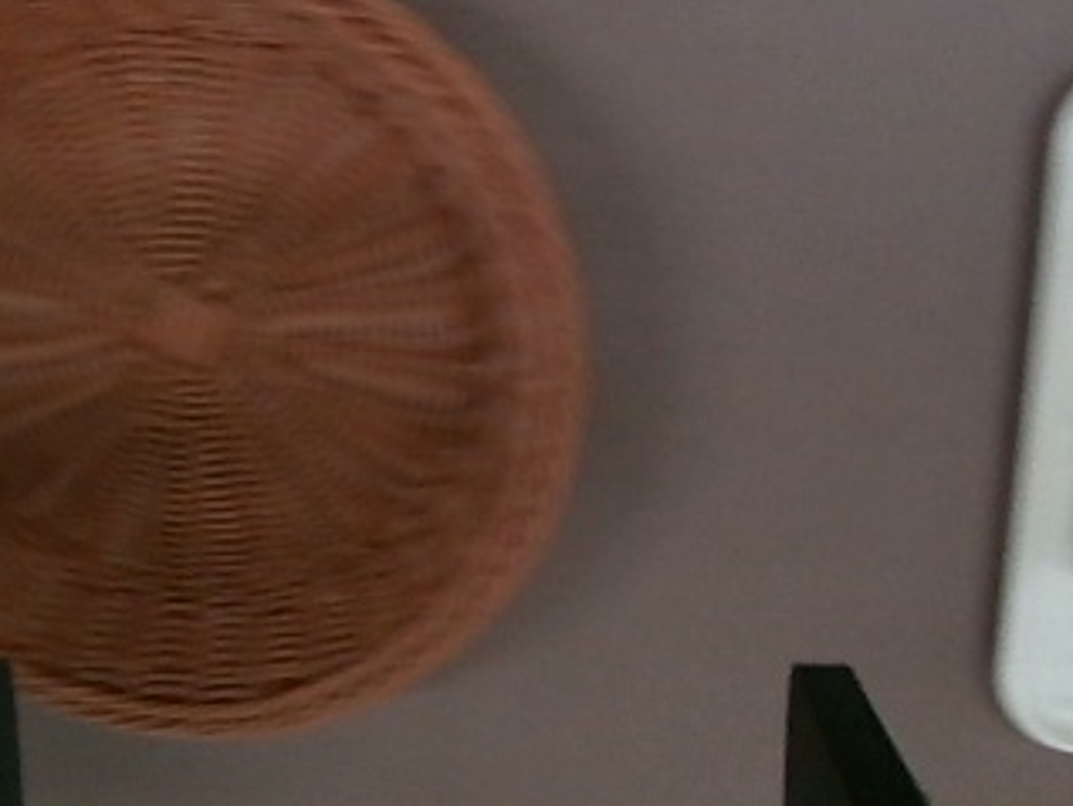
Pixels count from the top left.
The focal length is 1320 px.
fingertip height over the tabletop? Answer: 32.6 cm
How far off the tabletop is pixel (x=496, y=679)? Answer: 0.0 cm
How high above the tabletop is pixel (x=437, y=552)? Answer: 3.3 cm
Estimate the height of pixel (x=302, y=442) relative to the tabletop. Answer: 1.6 cm
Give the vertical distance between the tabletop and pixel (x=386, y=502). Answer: 1.6 cm
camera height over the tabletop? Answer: 47.1 cm
